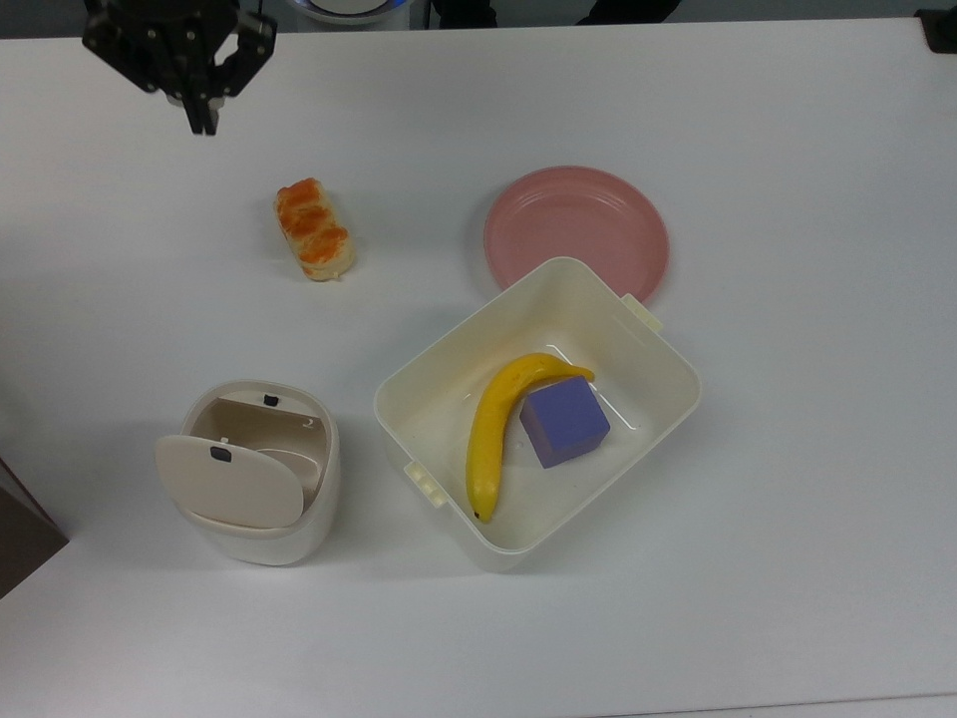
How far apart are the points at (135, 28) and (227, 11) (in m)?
0.064
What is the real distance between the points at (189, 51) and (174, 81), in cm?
3.9
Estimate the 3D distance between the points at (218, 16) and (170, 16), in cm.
3.9
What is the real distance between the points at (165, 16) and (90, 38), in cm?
8.1
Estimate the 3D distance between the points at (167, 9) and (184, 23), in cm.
4.1
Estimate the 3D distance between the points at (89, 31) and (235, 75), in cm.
9.7
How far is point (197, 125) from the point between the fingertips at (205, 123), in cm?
1.3
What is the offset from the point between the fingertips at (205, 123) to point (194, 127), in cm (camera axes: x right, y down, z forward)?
-0.5, 0.6, -1.1
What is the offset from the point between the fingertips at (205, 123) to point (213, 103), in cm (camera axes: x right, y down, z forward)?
1.3, -0.7, -2.9
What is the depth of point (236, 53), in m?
0.614
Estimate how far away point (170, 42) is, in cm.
58.4
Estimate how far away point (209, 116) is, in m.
0.645
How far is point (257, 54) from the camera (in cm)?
58.8
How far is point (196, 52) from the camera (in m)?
0.583
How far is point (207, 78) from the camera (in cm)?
60.4
